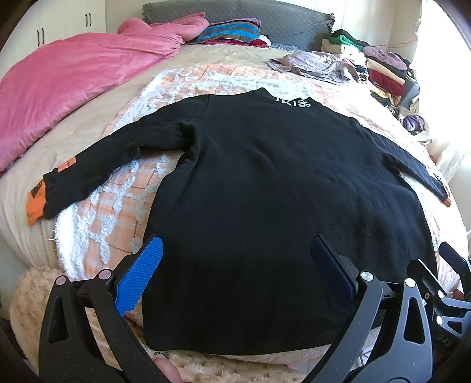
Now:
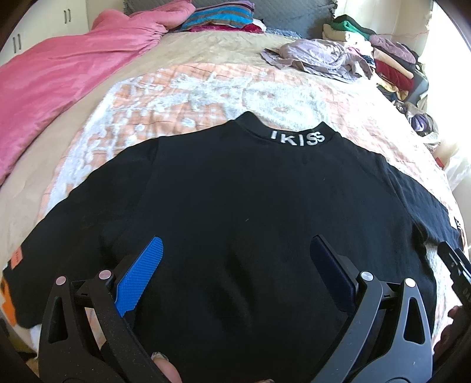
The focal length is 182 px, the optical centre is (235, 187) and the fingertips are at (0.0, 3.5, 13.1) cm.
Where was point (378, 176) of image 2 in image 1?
[351, 128]
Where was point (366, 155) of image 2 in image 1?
[341, 117]
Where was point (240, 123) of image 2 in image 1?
[257, 92]
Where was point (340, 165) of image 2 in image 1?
[321, 117]
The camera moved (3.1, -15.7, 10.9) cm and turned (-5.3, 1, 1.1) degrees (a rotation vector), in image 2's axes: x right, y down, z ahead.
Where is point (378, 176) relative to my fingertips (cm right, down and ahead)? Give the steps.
In image 1: (351, 128)
Lens distortion: too large to triangulate
Depth ≈ 21.0 cm
Right of the camera ≈ 21.6 cm
Down from the camera ≈ -1.8 cm
Offset = (right, down, depth) - fingertips = (21.6, -1.8, 21.0) - (0.0, 3.5, 13.1) = (21.6, -5.3, 7.9) cm
Between the fingers? no
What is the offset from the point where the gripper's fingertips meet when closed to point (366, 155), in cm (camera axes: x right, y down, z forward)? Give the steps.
In image 1: (341, 117)
Lens distortion: too large to triangulate
Depth ≈ 23.8 cm
Right of the camera ≈ 21.5 cm
Down from the camera ≈ -5.2 cm
Offset = (right, down, depth) - fingertips = (21.5, -5.2, 23.8) - (0.0, 3.5, 13.1) = (21.5, -8.7, 10.7) cm
Between the fingers? no
